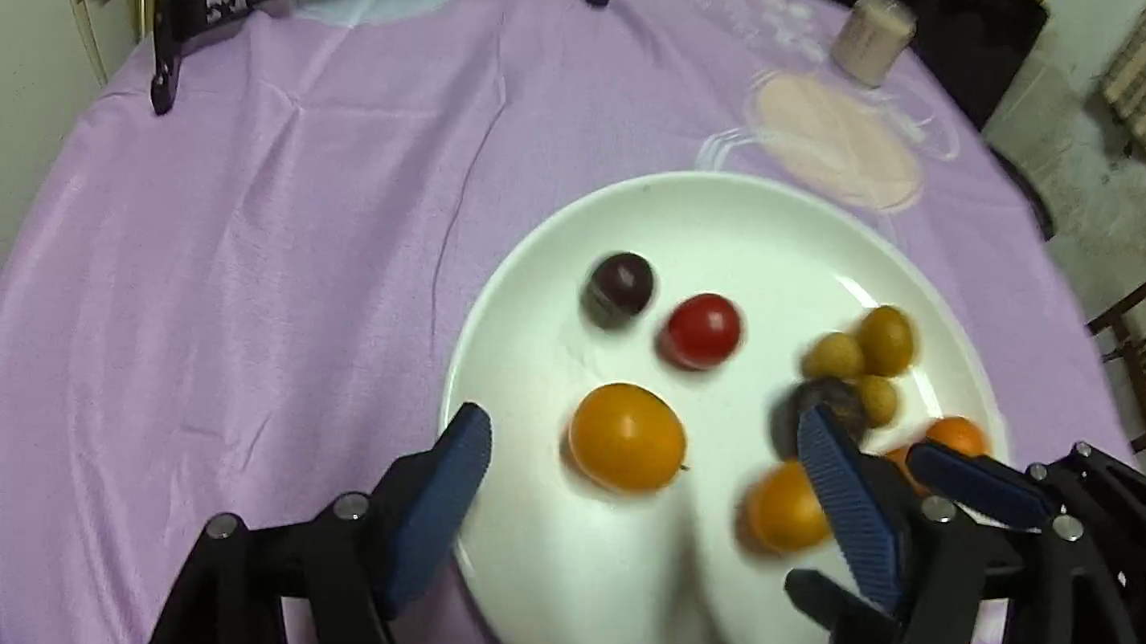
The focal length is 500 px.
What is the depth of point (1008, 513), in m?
0.114
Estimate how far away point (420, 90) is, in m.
0.270
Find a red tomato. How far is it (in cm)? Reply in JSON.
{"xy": [703, 331], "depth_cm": 18.9}
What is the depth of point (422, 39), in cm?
30.2
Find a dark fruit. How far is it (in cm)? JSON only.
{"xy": [618, 291], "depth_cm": 18.5}
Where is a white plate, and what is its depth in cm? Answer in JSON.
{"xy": [636, 606], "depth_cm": 14.6}
